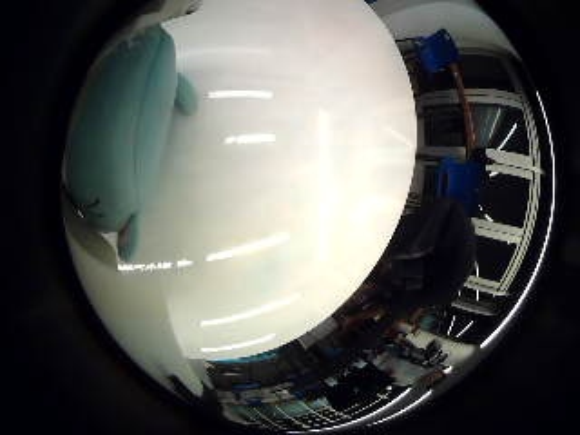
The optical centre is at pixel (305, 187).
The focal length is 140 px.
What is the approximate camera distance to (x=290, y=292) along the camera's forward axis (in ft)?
0.49

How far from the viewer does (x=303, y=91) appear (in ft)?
0.39

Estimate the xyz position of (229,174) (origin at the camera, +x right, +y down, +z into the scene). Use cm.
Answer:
(-6.2, -0.8, 9.8)

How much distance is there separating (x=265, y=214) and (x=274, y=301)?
0.413 ft

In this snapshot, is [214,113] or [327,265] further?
[327,265]

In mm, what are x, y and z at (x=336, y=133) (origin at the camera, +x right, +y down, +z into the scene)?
(32, -60, 146)

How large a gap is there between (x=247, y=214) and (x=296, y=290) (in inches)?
5.09

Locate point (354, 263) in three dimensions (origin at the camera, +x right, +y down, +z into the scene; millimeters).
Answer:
(81, 137, 209)

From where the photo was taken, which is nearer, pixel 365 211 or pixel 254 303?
pixel 254 303

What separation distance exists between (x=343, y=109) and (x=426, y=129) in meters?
2.91

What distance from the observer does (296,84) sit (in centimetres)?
11.3

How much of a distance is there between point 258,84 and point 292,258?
17.9 cm

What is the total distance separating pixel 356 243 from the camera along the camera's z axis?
20.0 centimetres

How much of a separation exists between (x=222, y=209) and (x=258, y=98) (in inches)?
3.84

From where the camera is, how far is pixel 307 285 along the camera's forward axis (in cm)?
16.1

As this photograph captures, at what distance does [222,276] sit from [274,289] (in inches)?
2.59

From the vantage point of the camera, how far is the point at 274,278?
5.23 inches

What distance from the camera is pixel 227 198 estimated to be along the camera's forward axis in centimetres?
9.9

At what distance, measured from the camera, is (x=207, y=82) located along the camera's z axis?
7.4cm

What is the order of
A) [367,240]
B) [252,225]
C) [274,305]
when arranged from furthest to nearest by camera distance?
[367,240]
[274,305]
[252,225]

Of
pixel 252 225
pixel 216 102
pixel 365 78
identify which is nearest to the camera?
pixel 216 102

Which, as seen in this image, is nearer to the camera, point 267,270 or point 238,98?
point 238,98

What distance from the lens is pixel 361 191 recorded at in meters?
0.18
